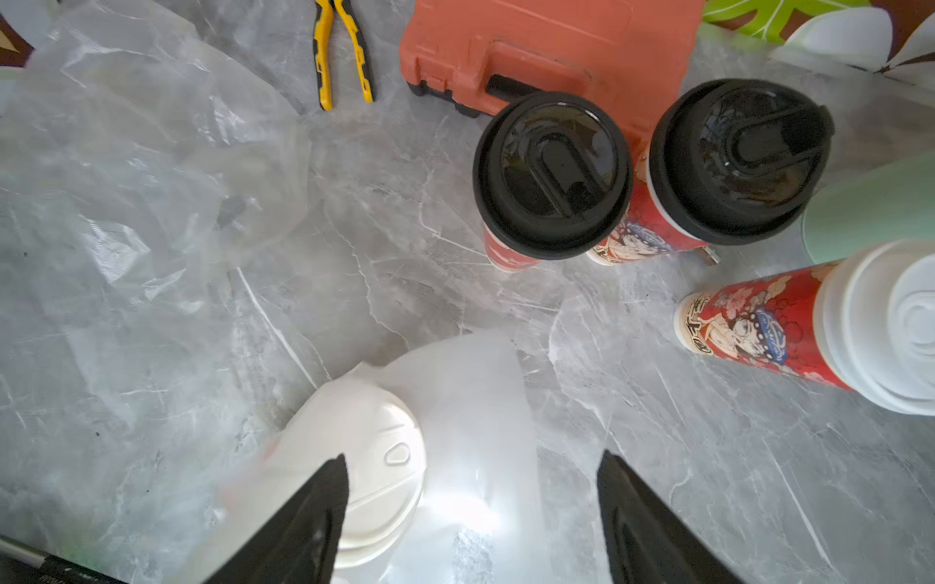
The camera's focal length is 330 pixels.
In the gripper's own coordinates, how far up or down is the red tool case at pixel (x=546, y=45) from its approach axis?
(1) up: 14.4 cm
(2) down: 14.4 cm
(1)
Quick one: lateral offset from the jaws to the red tool case at pixel (x=546, y=45)?
(1) right: 7.3 cm
(2) left: 7.3 cm
(1)
Does the white-lidded cup at pixel (x=759, y=322) lie on the left-hand or right-hand side of the gripper?
(1) left
(2) right
(2)
